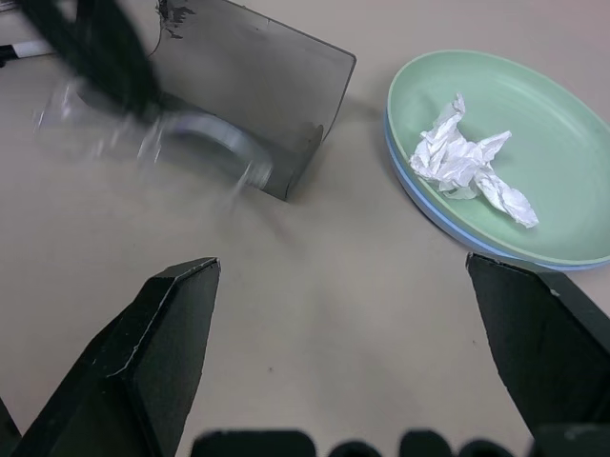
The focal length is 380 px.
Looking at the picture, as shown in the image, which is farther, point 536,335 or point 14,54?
point 14,54

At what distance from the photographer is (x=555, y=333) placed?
0.07m

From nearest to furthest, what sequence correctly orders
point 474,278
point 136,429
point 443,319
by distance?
1. point 136,429
2. point 474,278
3. point 443,319

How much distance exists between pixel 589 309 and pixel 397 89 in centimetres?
17.6

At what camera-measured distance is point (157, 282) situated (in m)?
0.07

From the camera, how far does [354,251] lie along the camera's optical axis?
0.18 meters

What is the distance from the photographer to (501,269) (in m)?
0.08

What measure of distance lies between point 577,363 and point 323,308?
0.11 meters

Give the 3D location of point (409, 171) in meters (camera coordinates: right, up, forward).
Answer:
(0.053, 0.028, 0.183)

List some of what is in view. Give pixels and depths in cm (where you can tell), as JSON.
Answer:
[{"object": "grey case", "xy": [249, 95]}, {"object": "tissue", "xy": [467, 162], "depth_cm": 18.6}, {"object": "stacked plates", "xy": [572, 229]}]

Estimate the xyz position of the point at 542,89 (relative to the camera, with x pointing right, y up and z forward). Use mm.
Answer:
(171, 99, 262)

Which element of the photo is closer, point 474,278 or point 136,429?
point 136,429

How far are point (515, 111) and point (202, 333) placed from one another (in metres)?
0.27

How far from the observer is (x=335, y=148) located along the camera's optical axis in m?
0.21

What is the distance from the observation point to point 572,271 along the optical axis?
0.20m

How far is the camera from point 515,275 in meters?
0.08

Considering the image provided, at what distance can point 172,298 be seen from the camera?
0.227ft
